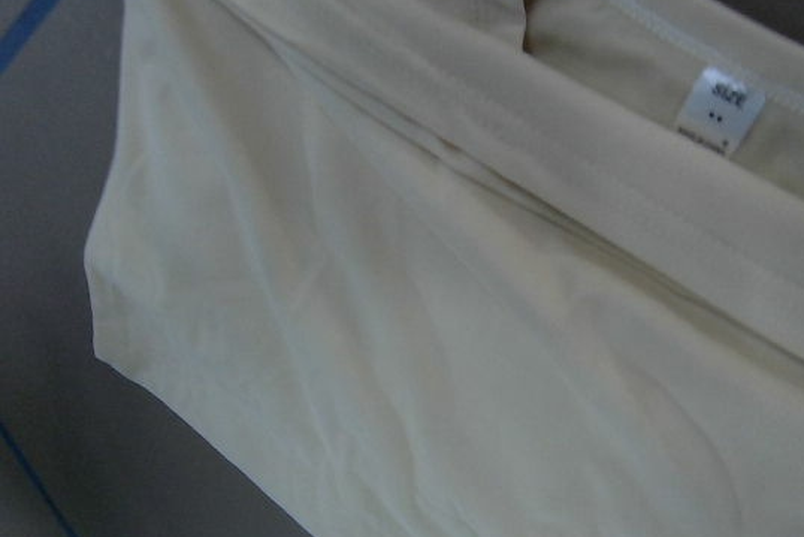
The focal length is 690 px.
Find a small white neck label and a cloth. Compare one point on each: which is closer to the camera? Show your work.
Small white neck label: at (722, 108), depth ≈ 20.8 cm
Cloth: at (595, 382), depth ≈ 24.3 cm
Depths: 20.8 < 24.3
Answer: small white neck label
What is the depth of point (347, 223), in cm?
27.0
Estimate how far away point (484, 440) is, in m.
0.279
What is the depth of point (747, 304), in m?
0.217
